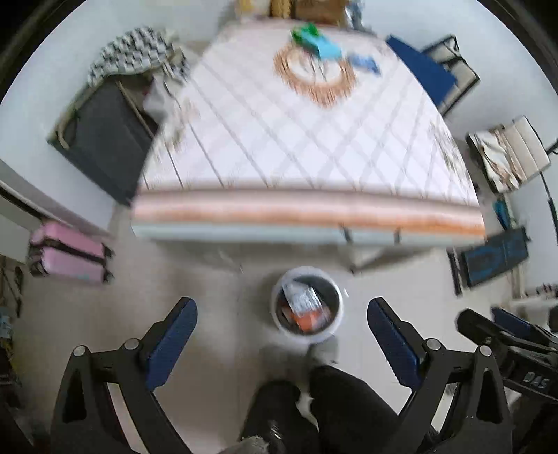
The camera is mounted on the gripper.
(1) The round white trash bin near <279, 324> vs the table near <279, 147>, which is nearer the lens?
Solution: The table is nearer the lens.
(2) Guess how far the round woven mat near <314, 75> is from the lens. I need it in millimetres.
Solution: Roughly 395 millimetres from the viewpoint.
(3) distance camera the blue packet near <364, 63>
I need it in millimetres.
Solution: Looks like 412 millimetres.
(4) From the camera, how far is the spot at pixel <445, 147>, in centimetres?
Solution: 34.2 centimetres.
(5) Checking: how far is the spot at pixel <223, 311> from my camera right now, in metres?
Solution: Roughly 0.895 metres.
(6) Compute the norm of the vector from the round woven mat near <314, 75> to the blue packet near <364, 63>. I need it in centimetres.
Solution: The distance is about 18.4 centimetres.
